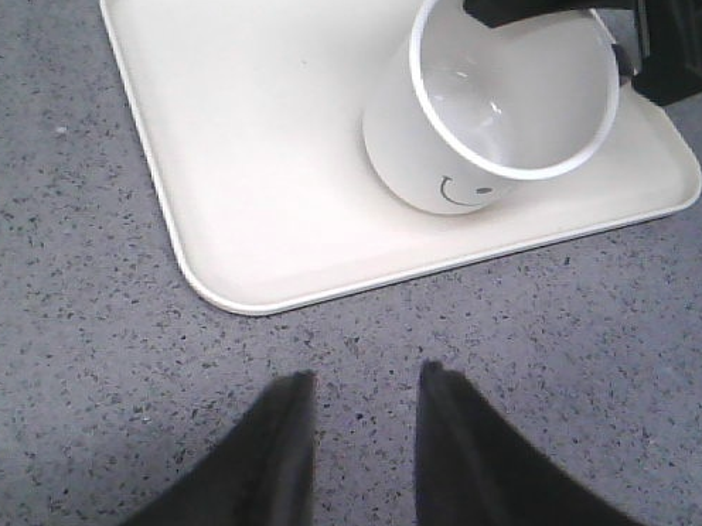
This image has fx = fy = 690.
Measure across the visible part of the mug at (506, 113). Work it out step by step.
Physical span: about 8.8 cm
Endpoints: (400, 51), (587, 160)
Span in the image = sqrt((587 - 400)^2 + (160 - 51)^2) = 216 px
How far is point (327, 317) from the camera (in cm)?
31.6
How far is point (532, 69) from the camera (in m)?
0.328
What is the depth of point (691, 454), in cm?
32.5
